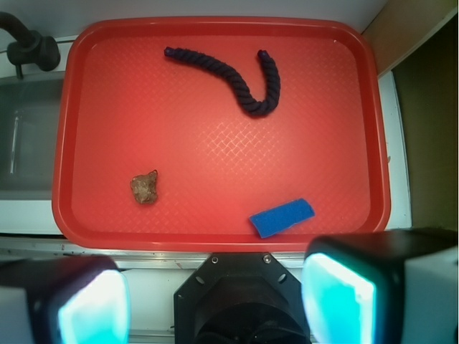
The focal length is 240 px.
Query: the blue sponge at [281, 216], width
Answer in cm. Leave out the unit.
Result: 2.7
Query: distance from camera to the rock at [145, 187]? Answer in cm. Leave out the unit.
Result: 25.9
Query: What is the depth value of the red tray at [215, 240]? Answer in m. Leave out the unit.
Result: 0.275
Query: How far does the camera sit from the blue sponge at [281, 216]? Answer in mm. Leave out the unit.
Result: 278
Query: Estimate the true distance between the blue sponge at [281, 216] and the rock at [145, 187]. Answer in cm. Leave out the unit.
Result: 16.0
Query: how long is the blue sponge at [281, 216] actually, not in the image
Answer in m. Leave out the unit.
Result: 0.074
